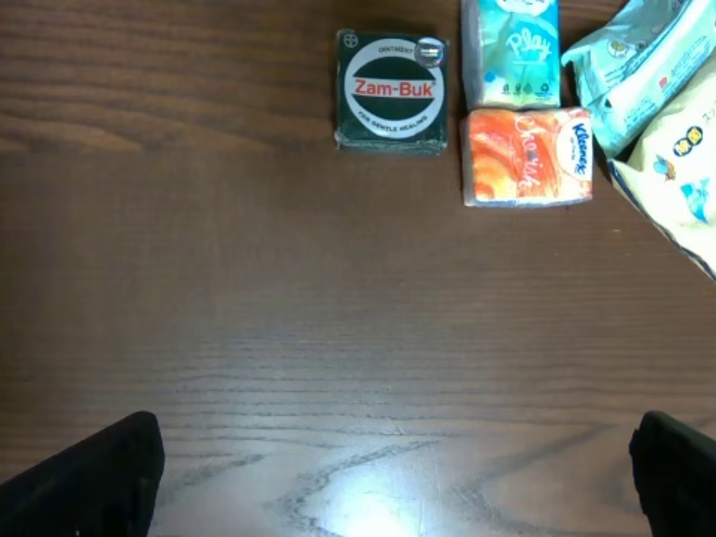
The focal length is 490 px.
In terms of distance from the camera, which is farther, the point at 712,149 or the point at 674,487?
the point at 712,149

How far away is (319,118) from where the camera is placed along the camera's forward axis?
0.958 ft

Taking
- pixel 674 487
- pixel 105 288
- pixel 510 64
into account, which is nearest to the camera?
pixel 674 487

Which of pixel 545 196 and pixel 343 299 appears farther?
pixel 343 299

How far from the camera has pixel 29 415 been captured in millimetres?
288

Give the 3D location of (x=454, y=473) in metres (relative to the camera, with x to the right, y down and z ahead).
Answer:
(0.061, 0.130, 0.301)

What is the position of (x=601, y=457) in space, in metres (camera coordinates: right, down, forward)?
(0.161, 0.125, 0.306)

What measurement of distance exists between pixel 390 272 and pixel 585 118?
0.144m

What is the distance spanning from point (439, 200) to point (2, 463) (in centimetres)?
29.4

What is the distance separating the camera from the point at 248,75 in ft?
0.949

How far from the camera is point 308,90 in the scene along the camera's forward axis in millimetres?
291

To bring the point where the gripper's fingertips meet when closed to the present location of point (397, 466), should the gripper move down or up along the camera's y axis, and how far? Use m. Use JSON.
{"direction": "down", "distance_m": 0.089}

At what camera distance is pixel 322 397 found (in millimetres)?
296

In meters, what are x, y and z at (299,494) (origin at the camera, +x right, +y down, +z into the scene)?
(-0.035, 0.138, 0.297)

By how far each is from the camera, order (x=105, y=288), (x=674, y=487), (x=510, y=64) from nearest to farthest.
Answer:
1. (x=674, y=487)
2. (x=510, y=64)
3. (x=105, y=288)

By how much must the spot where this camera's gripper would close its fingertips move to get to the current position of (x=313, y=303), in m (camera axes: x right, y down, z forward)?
(-0.032, -0.013, 0.200)

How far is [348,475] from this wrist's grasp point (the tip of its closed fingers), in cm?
22.4

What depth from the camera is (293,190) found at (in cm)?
29.2

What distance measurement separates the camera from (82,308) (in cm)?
28.8

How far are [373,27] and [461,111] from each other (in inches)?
2.87

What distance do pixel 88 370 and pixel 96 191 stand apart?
0.338 feet

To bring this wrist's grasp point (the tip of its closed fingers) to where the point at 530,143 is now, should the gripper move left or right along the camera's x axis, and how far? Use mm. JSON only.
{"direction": "right", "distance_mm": 92}

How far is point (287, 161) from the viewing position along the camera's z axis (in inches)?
11.49

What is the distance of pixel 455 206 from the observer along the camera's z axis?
29.7cm

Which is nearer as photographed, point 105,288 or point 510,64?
point 510,64

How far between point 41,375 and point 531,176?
302mm

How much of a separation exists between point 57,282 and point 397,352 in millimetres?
200
